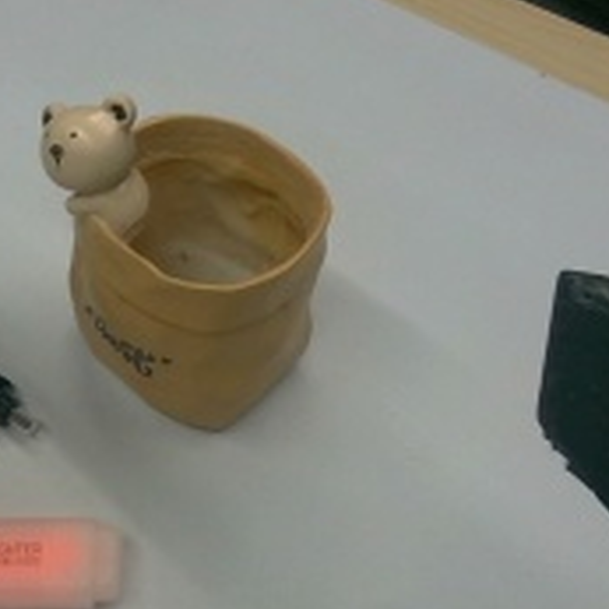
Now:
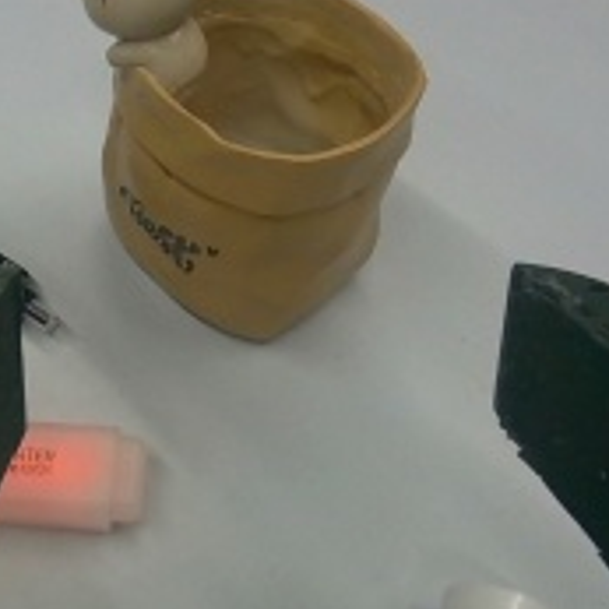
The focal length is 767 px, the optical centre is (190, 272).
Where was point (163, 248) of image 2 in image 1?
[125, 357]
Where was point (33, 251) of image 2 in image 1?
[14, 362]
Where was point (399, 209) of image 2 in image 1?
[334, 298]
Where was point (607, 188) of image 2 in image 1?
[515, 265]
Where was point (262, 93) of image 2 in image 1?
[204, 212]
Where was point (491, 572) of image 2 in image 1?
out of view
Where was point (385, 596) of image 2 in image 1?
out of view
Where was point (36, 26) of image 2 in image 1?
[6, 149]
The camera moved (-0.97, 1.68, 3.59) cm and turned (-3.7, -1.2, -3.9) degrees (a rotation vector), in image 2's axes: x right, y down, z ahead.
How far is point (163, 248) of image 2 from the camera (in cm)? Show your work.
Match in image 1: (125, 357)
Lens distortion: small
With the camera's turn undone = (125, 357) rotated by (3.7, 1.2, 3.9) degrees = (138, 303)
Parallax in y = 303 - 248 = 55 px
Pixels from centre = 303 - 272 = 31 px
Depth = (focal length * move down - pixels from centre * move ahead) / parallax = (767 * 1.68 - 31 * 3.59) / 55 = (1288.56 - 111.29) / 55 = 1177.27 / 55 = 21.4 cm
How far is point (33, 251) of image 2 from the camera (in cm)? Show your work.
Match in image 1: (14, 362)
Lens distortion: small
With the camera's turn undone = (14, 362) rotated by (3.7, 1.2, 3.9) degrees = (28, 300)
Parallax in y = 300 - 251 = 49 px
Pixels from centre = 300 - 272 = 28 px
Depth = (focal length * move down - pixels from centre * move ahead) / parallax = (767 * 1.68 - 28 * 3.59) / 49 = (1288.56 - 100.52) / 49 = 1188.04 / 49 = 24.2 cm
